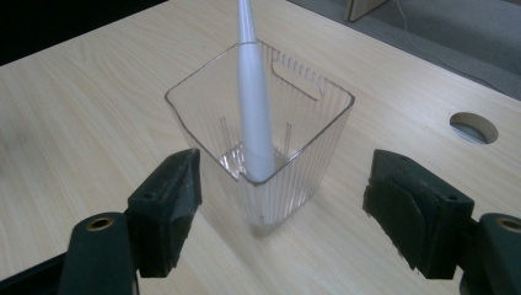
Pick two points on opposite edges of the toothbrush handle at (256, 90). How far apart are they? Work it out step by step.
Actual size ≈ 2.3 cm
Edges: (239, 92), (267, 90)
Size in the image = √((267 − 239)² + (92 − 90)²) = 28 px
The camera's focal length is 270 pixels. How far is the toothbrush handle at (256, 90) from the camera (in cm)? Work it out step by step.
Distance from the camera = focal length × actual size / size in the image = 270 × 2.3 / 28 = 22.2 cm
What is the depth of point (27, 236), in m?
0.246
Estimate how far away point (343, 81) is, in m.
0.362
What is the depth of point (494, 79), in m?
1.194
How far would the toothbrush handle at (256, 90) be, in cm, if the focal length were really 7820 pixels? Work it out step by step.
Distance from the camera = focal length × actual size / size in the image = 7820 × 2.3 / 28 = 642.4 cm
